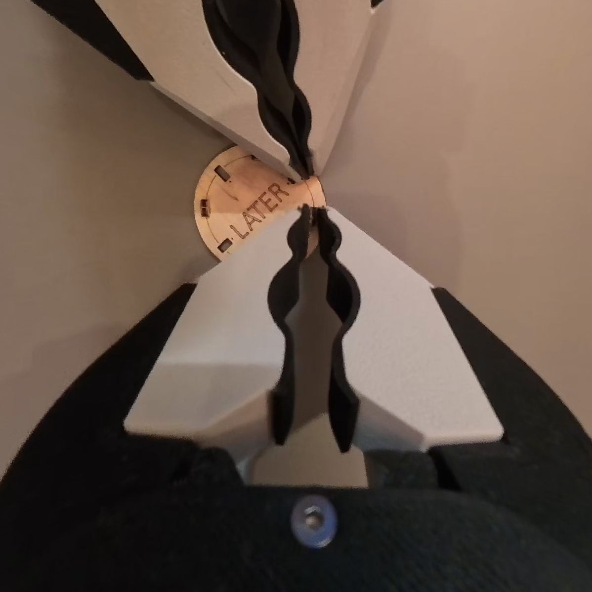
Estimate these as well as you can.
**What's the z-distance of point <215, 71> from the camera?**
9.3 centimeters.

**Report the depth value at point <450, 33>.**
12.5 centimeters.

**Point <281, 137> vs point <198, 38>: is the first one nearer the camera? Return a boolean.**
False

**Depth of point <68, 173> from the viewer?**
16.1 centimeters.

